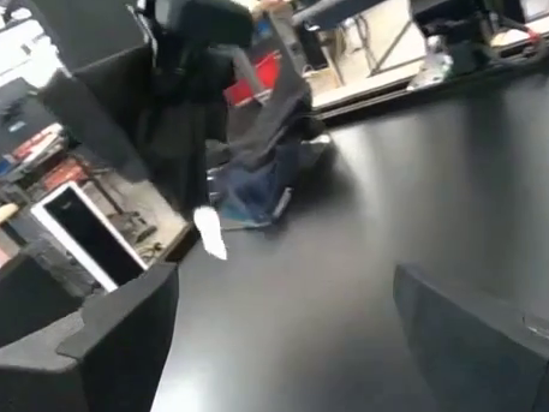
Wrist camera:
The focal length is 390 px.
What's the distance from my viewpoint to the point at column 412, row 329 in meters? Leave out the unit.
0.098
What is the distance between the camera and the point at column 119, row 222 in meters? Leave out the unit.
3.367
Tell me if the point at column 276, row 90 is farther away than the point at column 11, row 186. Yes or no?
no
